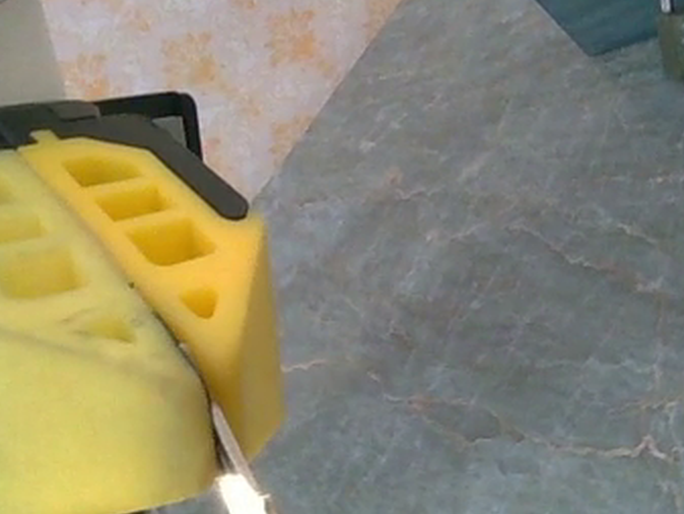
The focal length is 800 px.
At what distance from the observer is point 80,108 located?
0.141 meters

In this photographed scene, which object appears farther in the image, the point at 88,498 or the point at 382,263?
the point at 382,263

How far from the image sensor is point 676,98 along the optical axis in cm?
36.3

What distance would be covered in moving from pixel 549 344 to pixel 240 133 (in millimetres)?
451

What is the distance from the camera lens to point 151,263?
0.333ft

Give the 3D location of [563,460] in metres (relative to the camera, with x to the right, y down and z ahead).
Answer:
(0.085, 0.078, 0.306)

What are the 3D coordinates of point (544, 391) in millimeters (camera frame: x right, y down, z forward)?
(84, 56, 331)

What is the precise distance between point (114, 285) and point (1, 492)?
2.8 centimetres

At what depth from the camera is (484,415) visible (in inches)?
13.75

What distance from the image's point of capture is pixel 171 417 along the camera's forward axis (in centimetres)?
8.5

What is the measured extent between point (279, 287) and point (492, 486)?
26.5 cm

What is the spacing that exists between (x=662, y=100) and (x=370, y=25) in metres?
0.409

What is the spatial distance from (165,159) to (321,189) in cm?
45.9

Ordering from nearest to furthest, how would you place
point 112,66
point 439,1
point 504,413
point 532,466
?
1. point 532,466
2. point 504,413
3. point 439,1
4. point 112,66

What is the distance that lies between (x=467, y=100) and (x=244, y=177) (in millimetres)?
298

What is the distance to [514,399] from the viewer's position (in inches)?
13.44

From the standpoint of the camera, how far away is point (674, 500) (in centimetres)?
26.5

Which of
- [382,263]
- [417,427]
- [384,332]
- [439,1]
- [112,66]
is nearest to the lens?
[417,427]

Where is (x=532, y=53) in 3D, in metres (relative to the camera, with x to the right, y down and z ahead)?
(0.111, -0.118, 0.471)

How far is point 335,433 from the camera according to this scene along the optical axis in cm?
42.0

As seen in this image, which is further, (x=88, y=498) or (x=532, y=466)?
(x=532, y=466)

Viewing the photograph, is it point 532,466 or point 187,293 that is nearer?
point 187,293

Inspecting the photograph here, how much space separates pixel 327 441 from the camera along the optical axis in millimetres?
423
